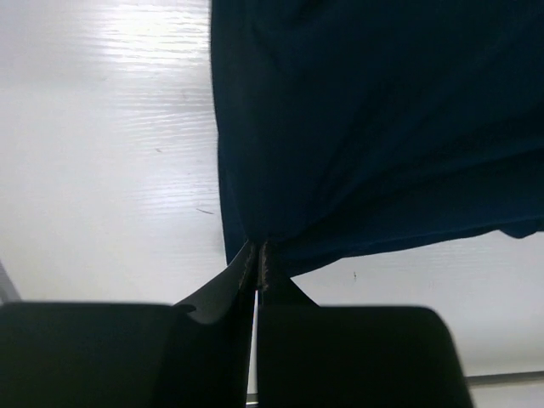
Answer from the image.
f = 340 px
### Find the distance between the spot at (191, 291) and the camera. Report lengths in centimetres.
30.4 cm

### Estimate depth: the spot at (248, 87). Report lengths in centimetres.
21.1 cm

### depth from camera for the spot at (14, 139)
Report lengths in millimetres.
231 mm

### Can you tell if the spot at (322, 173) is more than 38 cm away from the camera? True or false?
false

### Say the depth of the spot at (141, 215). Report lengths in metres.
0.264 m

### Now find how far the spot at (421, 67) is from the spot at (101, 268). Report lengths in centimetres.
29.1 cm

